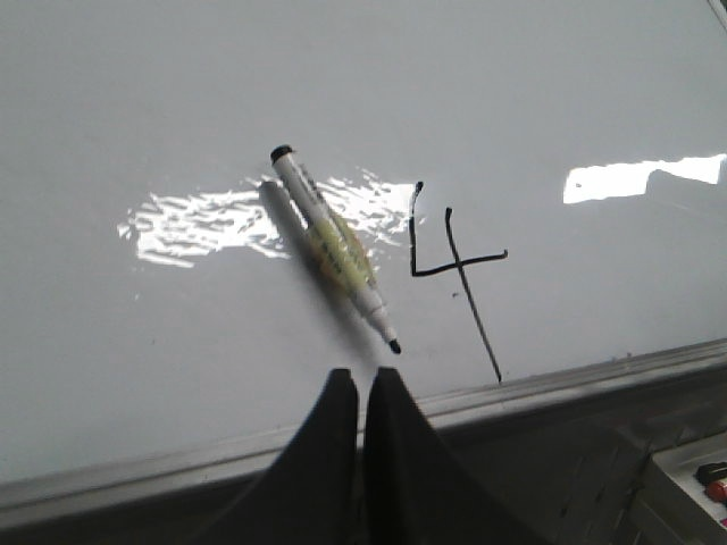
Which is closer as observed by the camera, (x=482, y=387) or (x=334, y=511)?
(x=334, y=511)

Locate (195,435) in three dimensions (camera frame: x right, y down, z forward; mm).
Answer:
(-77, 85, 258)

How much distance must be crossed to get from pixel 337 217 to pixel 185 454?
136 millimetres

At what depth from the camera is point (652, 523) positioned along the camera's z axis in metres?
0.503

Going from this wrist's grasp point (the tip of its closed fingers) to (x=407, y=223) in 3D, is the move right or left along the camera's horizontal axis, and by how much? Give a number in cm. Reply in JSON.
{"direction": "right", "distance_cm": 2.7}

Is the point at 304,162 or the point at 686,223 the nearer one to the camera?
the point at 304,162

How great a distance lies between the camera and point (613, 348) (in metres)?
0.360

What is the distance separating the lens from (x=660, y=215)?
1.406 feet

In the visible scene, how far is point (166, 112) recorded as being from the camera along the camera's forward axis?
0.311 meters

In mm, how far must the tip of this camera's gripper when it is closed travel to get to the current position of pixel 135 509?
171

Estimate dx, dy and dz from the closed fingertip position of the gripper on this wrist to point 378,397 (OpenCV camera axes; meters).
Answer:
(0.003, -0.007, -0.019)

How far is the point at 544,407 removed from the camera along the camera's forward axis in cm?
31.9

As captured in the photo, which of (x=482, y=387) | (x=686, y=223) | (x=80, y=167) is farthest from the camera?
(x=686, y=223)

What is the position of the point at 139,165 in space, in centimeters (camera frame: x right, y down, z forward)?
(-11.8, -4.4, 29.5)

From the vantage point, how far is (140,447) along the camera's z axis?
249 millimetres

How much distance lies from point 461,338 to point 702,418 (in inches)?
13.40

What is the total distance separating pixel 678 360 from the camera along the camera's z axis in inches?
14.58

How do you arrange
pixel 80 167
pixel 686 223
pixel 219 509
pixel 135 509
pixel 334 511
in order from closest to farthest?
pixel 334 511 → pixel 135 509 → pixel 219 509 → pixel 80 167 → pixel 686 223

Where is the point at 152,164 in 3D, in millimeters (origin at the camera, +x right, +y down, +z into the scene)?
(-112, -45, 297)

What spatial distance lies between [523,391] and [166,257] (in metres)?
0.208

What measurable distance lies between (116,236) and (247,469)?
12.9 cm

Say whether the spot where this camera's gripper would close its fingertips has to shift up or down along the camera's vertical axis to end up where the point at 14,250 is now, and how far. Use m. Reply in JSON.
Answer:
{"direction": "up", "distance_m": 0.033}

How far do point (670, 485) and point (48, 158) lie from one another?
1.728ft

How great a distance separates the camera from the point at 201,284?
0.931 feet

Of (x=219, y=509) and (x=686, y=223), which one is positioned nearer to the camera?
(x=219, y=509)

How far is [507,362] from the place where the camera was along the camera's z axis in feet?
1.076

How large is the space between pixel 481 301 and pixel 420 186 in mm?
81
